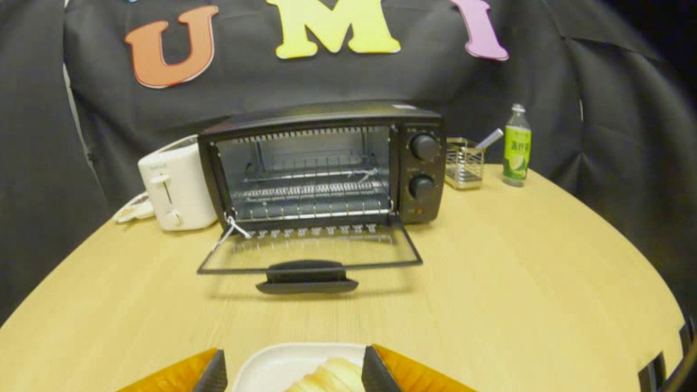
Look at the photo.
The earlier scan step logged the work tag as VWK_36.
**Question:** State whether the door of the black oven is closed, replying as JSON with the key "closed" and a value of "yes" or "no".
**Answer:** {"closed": "no"}

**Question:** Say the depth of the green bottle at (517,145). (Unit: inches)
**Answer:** ~21.2 inches

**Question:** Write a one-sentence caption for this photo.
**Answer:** A gripper faces a black toaster oven on a light wooden table in front of a dark curtain with colorful letters.

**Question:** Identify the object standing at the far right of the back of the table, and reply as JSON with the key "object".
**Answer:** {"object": "green bottle"}

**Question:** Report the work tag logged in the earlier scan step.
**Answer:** VWK_36

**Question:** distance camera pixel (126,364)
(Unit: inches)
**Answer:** ~7.7 inches

